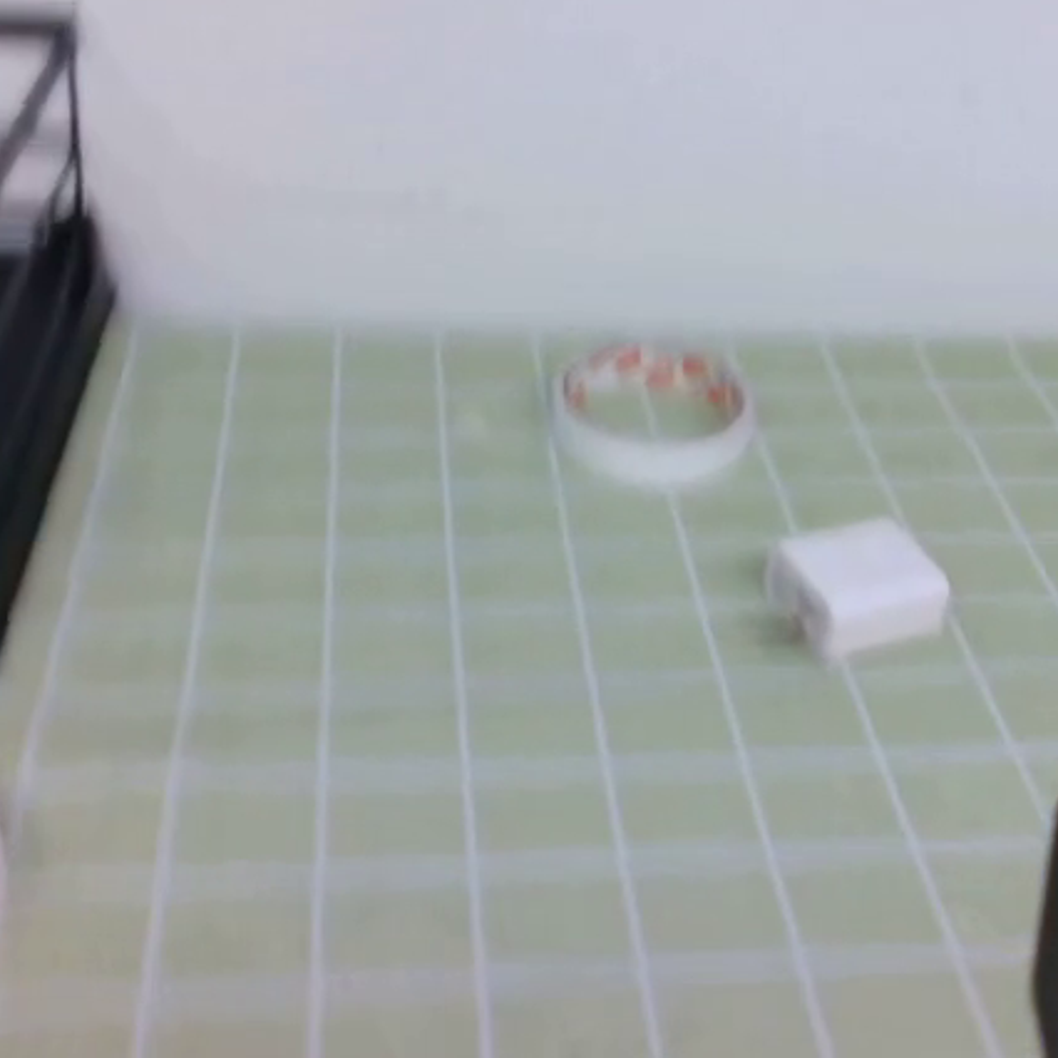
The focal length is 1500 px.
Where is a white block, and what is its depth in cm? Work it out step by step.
Pixel: (860, 587)
Endpoints: (777, 608), (938, 564)
Apparent span = √((938 − 777)² + (608 − 564)²) = 167 px
Physical span ≈ 6.2 cm
Depth = focal length × physical span ÷ apparent span = 1500 × 6.2 ÷ 167 = 55.7 cm
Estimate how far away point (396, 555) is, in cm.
60.0
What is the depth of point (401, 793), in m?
0.499
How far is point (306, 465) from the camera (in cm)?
64.3
